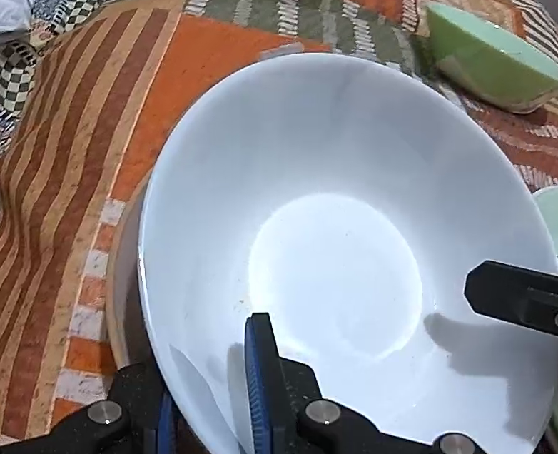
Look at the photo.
Give me the depth of the surface at <364, 274>.
a. 16 cm b. 10 cm
a. 16 cm
Give me the depth of the surface at <148, 393>.
a. 5 cm b. 3 cm c. 8 cm
c. 8 cm
Give me the depth of the surface at <506, 140>.
a. 14 cm b. 29 cm
b. 29 cm
Give me the depth of the surface at <458, 90>.
a. 67 cm b. 32 cm c. 16 cm
b. 32 cm
Give me the depth of the surface at <171, 53>.
a. 80 cm b. 26 cm c. 45 cm
b. 26 cm
Give me the depth of the surface at <153, 435>.
a. 11 cm b. 7 cm
b. 7 cm
